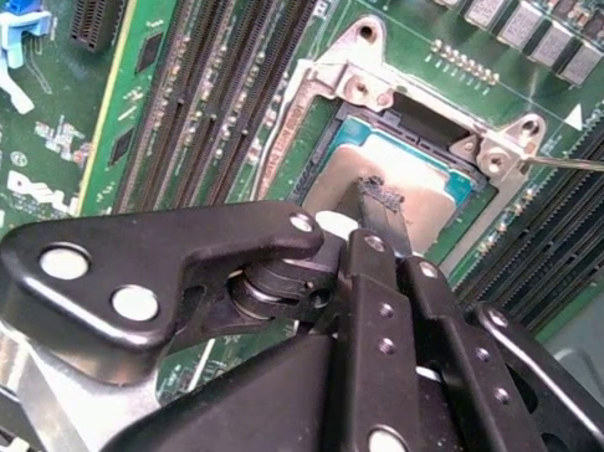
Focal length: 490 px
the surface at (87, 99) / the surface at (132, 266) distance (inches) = 3.9
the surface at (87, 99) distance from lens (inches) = 6.1
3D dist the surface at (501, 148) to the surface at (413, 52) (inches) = 1.5
